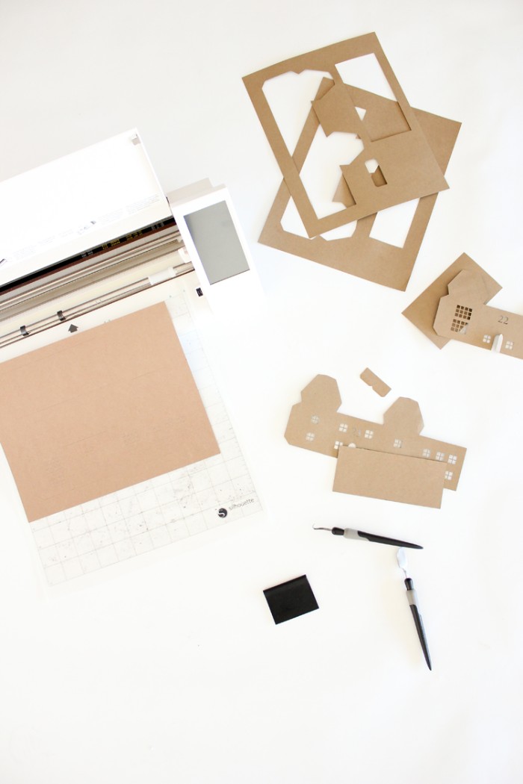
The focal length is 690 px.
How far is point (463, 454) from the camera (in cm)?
100.1
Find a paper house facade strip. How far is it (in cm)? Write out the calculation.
Location: (367, 434)
Opposite edges: (291, 411), (463, 459)
Size in the image = √((463 - 291)² + (459 - 411)²) = 179 px
Real size ≈ 26.0 cm
Depth = focal length × real size / size in the image = 690 × 26.0 / 179 = 100.2 cm
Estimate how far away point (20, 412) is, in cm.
97.7
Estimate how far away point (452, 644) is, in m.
0.99
